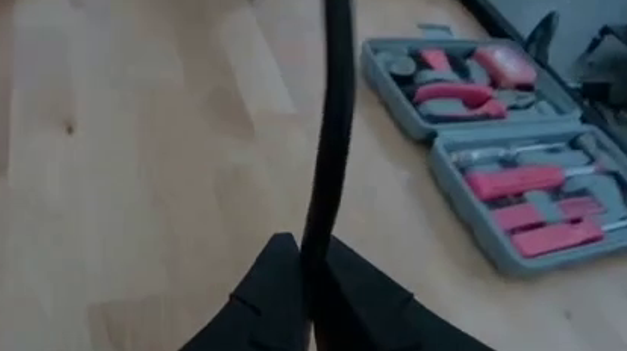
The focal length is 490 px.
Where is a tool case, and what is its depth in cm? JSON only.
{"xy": [556, 203], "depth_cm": 39.3}
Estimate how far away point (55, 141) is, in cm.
33.3
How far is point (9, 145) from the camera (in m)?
0.322
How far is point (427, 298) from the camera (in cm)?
32.3
